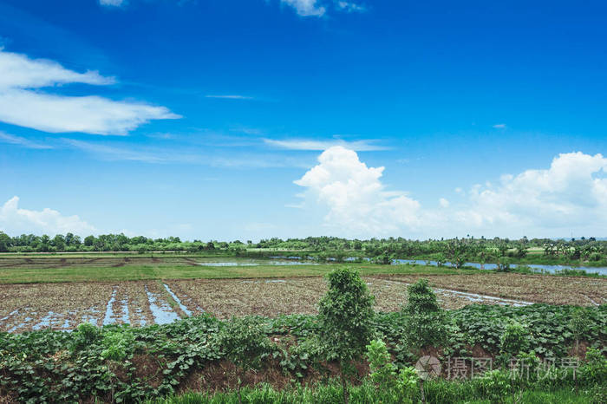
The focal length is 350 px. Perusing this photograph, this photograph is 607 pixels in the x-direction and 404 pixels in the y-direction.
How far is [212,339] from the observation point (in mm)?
8836

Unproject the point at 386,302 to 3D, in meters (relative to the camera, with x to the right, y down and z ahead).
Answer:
(5.65, 6.84, 23.89)

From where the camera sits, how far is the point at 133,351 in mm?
8094

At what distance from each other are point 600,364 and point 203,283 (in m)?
30.9

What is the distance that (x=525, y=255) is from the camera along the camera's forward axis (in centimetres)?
7694

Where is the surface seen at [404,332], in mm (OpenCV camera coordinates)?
(2453, 3169, 8500)

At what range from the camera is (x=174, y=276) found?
38250mm

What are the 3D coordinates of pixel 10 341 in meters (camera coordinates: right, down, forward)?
(-6.52, 3.10, 7.79)

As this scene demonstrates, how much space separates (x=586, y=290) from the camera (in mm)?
30719

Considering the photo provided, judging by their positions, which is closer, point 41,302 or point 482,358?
point 482,358

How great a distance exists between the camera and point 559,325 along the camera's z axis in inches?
444

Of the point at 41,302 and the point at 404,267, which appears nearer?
the point at 41,302

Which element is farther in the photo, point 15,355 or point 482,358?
point 482,358

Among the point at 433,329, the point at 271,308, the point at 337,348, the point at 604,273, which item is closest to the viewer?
the point at 337,348

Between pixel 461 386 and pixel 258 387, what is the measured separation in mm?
4306

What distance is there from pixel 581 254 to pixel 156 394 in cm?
8634

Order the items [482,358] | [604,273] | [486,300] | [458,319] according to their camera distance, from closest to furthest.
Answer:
[482,358]
[458,319]
[486,300]
[604,273]

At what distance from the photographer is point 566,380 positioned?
8.07 meters

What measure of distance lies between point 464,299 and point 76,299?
27.2 m

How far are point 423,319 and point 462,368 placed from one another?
261cm

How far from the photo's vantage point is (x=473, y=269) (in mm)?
53594

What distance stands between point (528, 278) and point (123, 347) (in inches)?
1812

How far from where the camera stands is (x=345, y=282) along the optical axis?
698 centimetres
